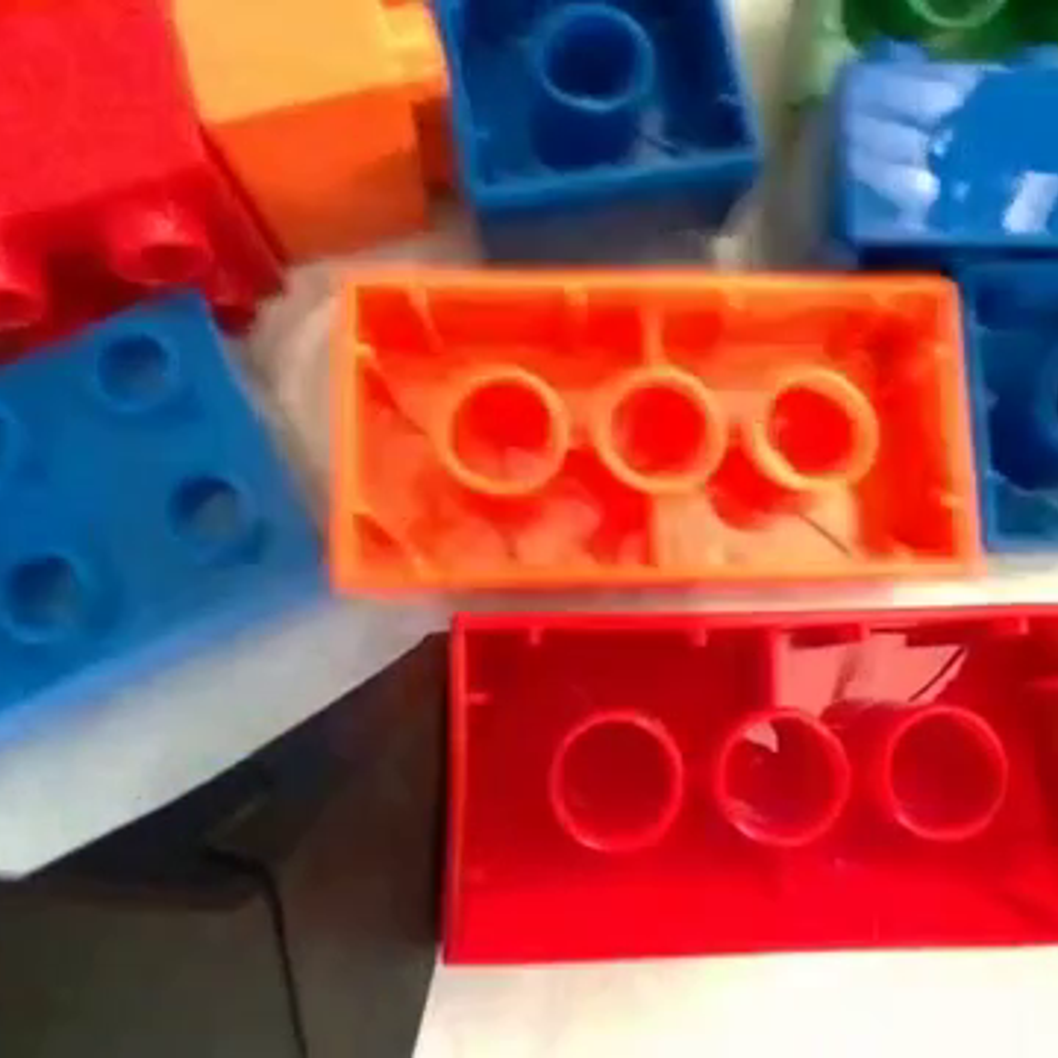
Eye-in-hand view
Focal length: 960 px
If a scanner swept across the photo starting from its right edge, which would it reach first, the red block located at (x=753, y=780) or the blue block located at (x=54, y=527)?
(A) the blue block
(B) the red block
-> (B)
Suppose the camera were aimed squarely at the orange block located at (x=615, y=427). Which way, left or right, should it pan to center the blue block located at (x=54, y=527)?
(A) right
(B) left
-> (B)
